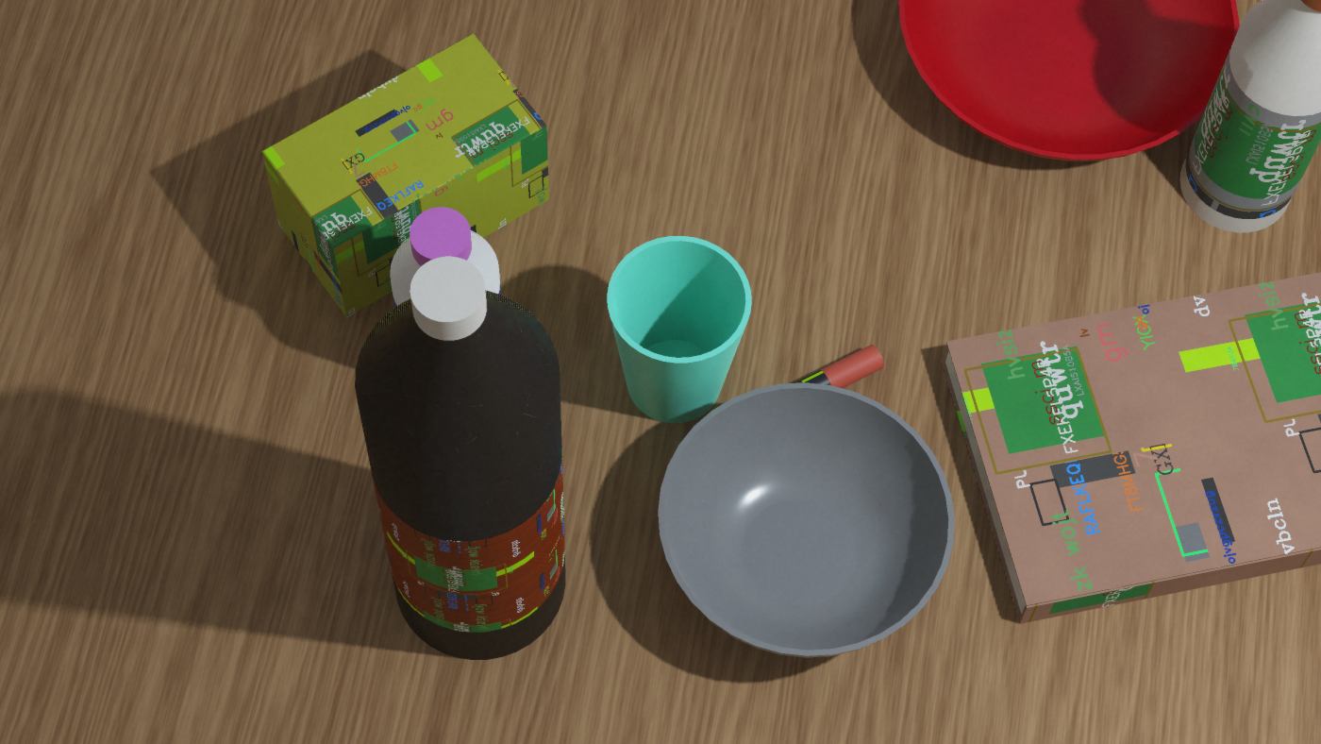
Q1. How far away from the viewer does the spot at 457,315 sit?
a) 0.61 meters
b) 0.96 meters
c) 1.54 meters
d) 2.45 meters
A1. b

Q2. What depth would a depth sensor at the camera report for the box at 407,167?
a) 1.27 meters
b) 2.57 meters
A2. a

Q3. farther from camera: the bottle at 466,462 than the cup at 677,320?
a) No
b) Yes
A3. a

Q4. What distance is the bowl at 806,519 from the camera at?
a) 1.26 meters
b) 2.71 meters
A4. a

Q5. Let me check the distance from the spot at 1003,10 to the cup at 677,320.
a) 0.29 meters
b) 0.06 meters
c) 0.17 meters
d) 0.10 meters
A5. a

